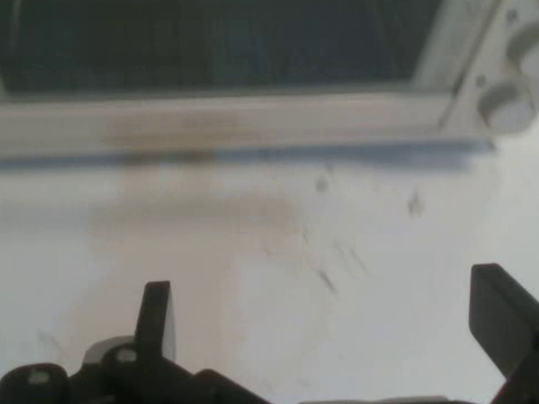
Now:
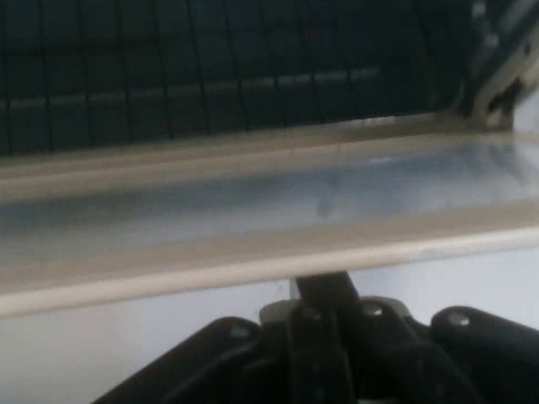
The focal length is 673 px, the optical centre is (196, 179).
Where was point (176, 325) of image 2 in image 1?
[206, 249]
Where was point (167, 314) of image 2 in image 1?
[200, 242]
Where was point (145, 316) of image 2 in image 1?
[184, 242]
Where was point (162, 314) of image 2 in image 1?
[196, 242]
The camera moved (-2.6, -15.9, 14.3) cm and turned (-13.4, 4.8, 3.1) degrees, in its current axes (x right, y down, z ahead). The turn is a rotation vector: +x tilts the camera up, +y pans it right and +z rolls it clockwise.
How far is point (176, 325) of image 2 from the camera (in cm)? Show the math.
In image 1: (206, 249)
Lens distortion: small
Corrected for the turn = (206, 249) rotated by (13.4, -4.8, -3.1) degrees = (149, 92)
Parallax in y = 92 - 325 = -233 px
Pixels from centre = 92 - 179 = -87 px
Depth = (focal length × move down - pixels from centre × move ahead) / parallax = (673 × (-15.9) - (-87) × 14.3) / (-233) = (-10700.7 - (-1244.1)) / (-233) = -9456.6 / (-233) = 40.6 cm
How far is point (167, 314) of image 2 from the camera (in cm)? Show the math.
In image 1: (200, 242)
Lens distortion: small
Corrected for the turn = (200, 242) rotated by (13.4, -4.8, -3.1) degrees = (142, 85)
Parallax in y = 85 - 314 = -229 px
Pixels from centre = 85 - 179 = -94 px
Depth = (focal length × move down - pixels from centre × move ahead) / parallax = (673 × (-15.9) - (-94) × 14.3) / (-229) = (-10700.7 - (-1344.2)) / (-229) = -9356.5 / (-229) = 40.9 cm
